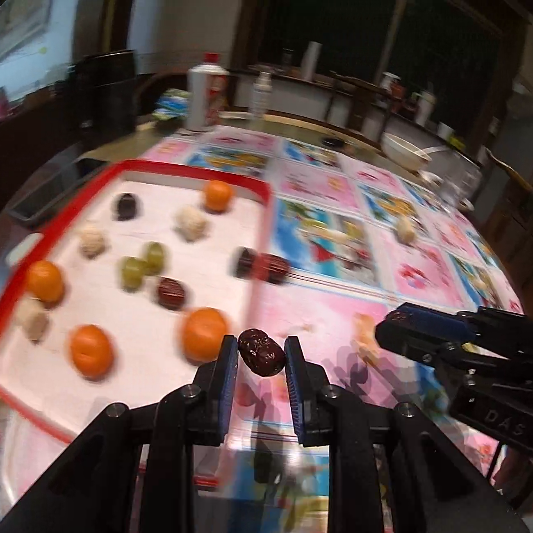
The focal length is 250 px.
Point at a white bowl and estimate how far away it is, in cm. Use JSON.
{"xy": [403, 150], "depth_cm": 63.1}
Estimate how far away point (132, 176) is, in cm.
28.5
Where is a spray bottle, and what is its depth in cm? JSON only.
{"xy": [262, 99], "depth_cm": 60.2}
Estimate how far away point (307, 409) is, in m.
0.072
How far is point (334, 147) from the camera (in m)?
0.555
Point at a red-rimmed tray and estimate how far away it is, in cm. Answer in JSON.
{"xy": [75, 210], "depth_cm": 20.6}
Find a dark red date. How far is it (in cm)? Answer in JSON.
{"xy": [262, 358], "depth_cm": 10.7}
